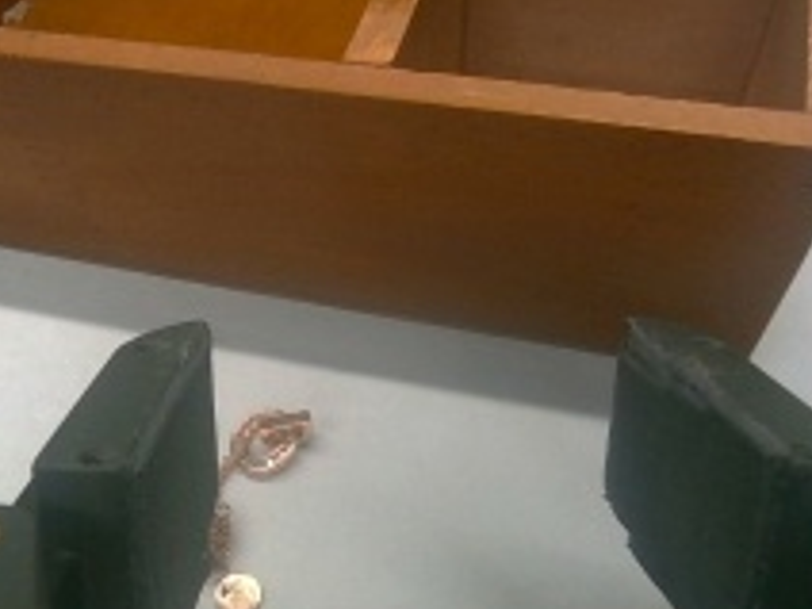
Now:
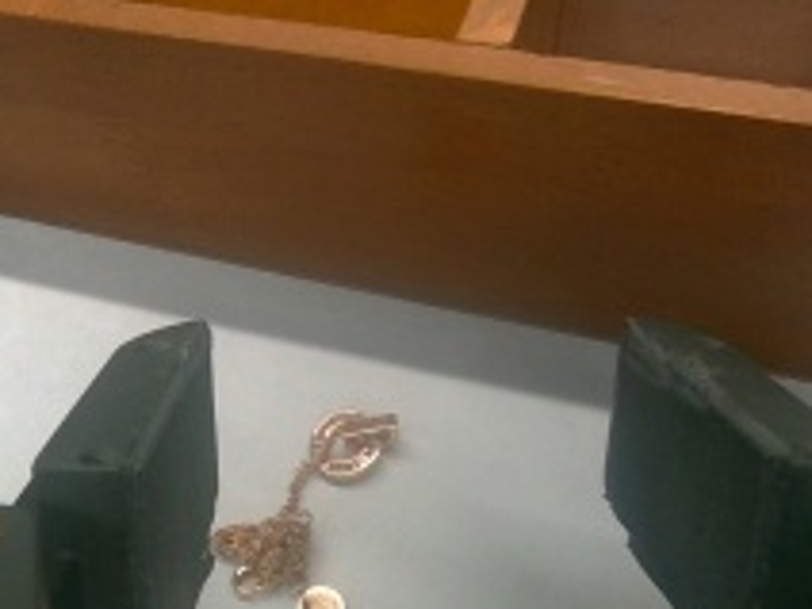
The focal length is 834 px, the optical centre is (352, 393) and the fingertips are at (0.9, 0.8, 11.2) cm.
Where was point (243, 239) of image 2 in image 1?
[169, 252]
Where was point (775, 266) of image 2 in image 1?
[648, 261]
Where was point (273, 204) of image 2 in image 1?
[193, 219]
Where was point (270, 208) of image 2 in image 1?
[190, 222]
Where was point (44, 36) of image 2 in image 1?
out of view
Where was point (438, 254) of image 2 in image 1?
[347, 260]
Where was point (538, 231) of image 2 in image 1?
[434, 235]
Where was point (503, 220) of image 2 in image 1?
[401, 226]
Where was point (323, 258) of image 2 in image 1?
[243, 268]
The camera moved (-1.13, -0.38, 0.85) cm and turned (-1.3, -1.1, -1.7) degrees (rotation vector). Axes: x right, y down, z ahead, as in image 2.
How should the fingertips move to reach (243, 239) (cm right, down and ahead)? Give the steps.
Match in image 1: (169, 252)
Lens distortion: small
Corrected for the turn = (169, 252) rotated by (1.3, 1.1, 1.7) degrees = (190, 228)
Disparity in x = 190 − 243 = -53 px
Pixels from centre = 190 − 352 = -162 px
Depth = (focal length × move right − pixels from centre × move ahead) ÷ disparity = (834 × (-1.13) − (-162) × 0.85) ÷ (-53) = (-942.42 − (-137.7)) ÷ (-53) = -804.72 ÷ (-53) = 15.2 cm
Right of the camera = (x − centre x) × depth ÷ focal length = (243 − 352) × 15.2 ÷ 834 = -2.0 cm
Down from the camera = (y − centre y) × depth ÷ focal length = (239 − 393) × 15.2 ÷ 834 = -2.8 cm
Offset = (right, down, depth) − fingertips = (-2.0, -2.8, 15.2) − (0.9, 0.8, 11.2) = (-2.9, -3.6, 4.0) cm
If I closed now, would that point be between the fingertips? no
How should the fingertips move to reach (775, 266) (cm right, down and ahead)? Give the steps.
Match in image 1: (648, 261)
Lens distortion: small
Corrected for the turn = (648, 261) rotated by (1.3, 1.1, 1.7) degrees = (671, 250)
Disparity in x = 671 − 775 = -104 px
Pixels from centre = 671 − 352 = 319 px
Depth = (focal length × move right − pixels from centre × move ahead) ÷ disparity = (834 × (-1.13) − 319 × 0.85) ÷ (-104) = (-942.42 − 271.15) ÷ (-104) = -1213.57 ÷ (-104) = 11.7 cm
Right of the camera = (x − centre x) × depth ÷ focal length = (775 − 352) × 11.7 ÷ 834 = 5.9 cm
Down from the camera = (y − centre y) × depth ÷ focal length = (266 − 393) × 11.7 ÷ 834 = -1.8 cm
Offset = (right, down, depth) − fingertips = (5.9, -1.8, 11.7) − (0.9, 0.8, 11.2) = (5.0, -2.6, 0.5) cm
If I closed now, would that point be between the fingertips? no
